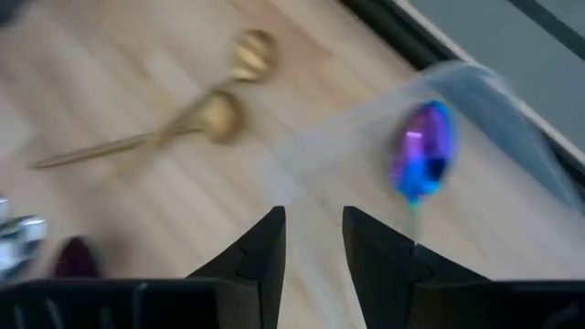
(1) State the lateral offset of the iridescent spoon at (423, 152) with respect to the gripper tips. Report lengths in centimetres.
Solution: I'd say 7.6 centimetres to the right.
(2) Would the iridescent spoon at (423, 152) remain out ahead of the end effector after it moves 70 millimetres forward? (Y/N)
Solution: Y
